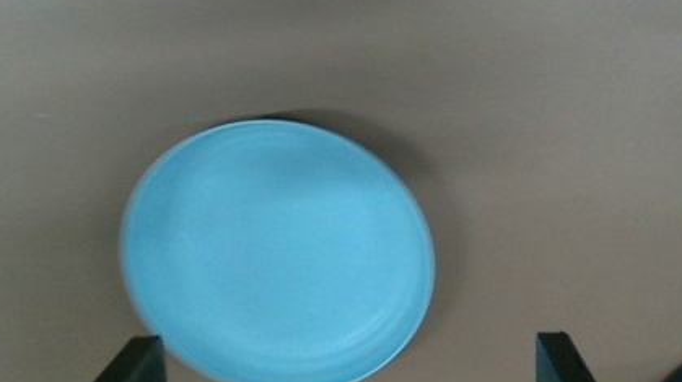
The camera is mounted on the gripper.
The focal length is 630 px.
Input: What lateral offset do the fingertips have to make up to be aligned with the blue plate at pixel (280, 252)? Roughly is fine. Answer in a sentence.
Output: Laterally, the blue plate at pixel (280, 252) lies away from the gripper tips by 63 millimeters left.
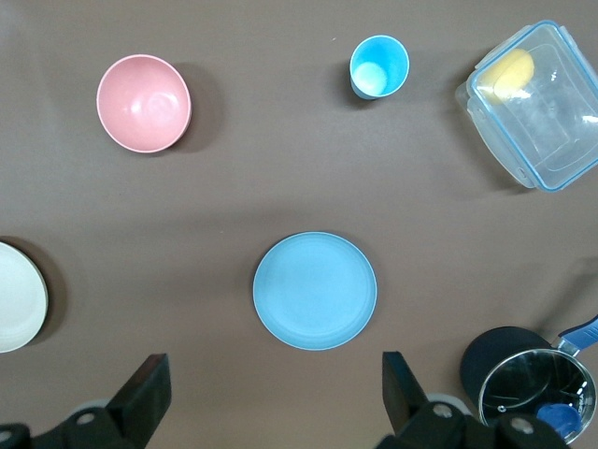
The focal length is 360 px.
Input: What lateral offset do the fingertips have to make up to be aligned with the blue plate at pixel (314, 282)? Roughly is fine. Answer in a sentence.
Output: Laterally, the blue plate lies away from the gripper tips by 37 millimeters right.
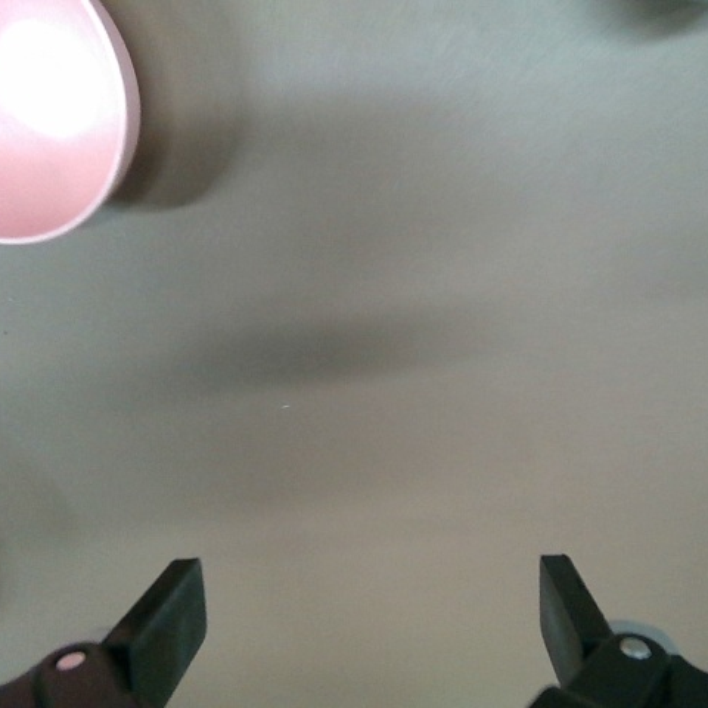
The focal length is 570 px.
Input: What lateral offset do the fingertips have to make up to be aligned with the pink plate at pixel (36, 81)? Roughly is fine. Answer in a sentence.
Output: Laterally, the pink plate lies away from the gripper tips by 176 millimeters left.
